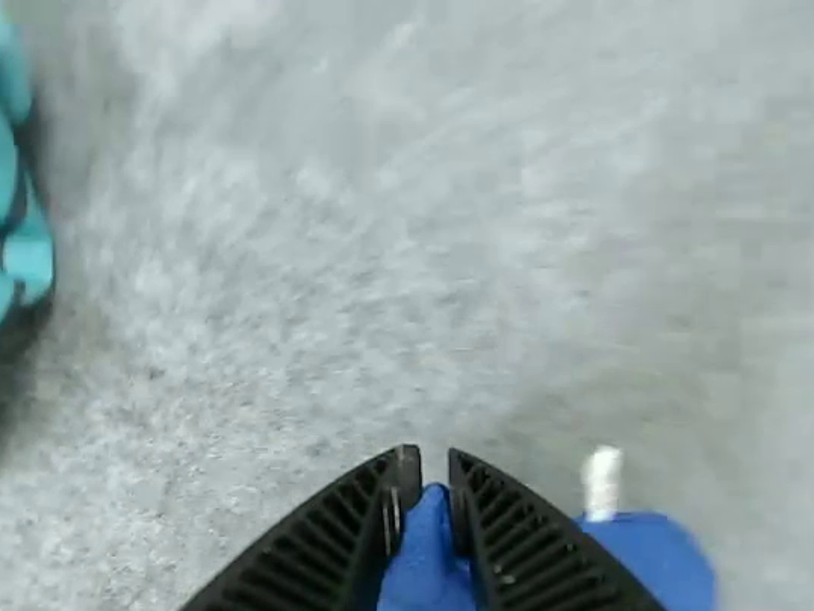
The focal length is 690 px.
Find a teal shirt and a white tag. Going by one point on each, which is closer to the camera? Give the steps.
Teal shirt: pixel (12, 226), depth ≈ 17.4 cm
White tag: pixel (602, 481), depth ≈ 23.9 cm
Depths: 17.4 < 23.9
Closer to the camera: teal shirt
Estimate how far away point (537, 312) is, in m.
0.220
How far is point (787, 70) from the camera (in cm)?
21.9
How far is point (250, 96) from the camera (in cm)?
18.7
